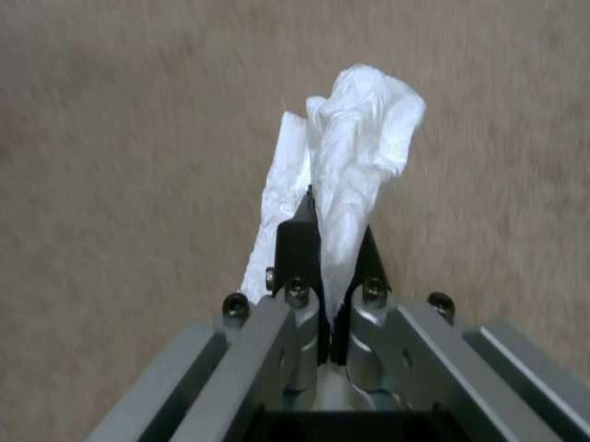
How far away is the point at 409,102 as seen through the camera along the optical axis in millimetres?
135

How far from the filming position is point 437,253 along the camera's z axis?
189mm

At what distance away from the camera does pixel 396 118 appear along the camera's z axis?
0.439ft

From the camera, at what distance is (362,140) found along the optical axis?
0.424 feet

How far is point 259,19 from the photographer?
276mm

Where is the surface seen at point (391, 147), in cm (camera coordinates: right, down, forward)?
(4.2, -2.4, 13.1)

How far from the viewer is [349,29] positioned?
274 millimetres

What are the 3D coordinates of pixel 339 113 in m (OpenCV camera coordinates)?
(0.019, -0.036, 0.133)

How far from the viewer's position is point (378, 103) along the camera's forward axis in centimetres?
13.4

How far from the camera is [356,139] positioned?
0.128m

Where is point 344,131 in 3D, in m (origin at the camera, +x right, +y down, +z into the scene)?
(0.021, -0.029, 0.128)

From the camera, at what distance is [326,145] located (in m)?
0.129
